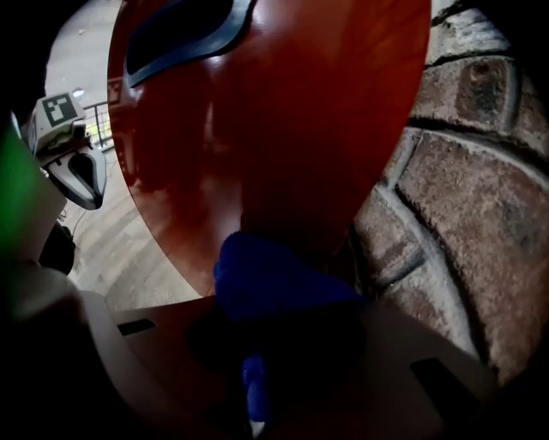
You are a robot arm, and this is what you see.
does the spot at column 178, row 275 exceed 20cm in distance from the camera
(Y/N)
Y

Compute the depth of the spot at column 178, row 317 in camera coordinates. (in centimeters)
6.1

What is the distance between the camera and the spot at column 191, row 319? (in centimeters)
6.3

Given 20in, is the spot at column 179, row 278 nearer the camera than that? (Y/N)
Y

